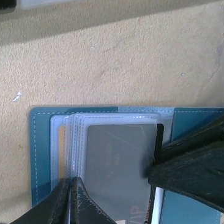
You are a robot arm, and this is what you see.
Along where the gripper points, the separation between its tips and the card holder at 42,159 is 11 millimeters.
From the hand's current position, the card holder at 42,159 is to the left.
Measured from the fingertips, the grey card at 120,172 is 35 millimeters away.
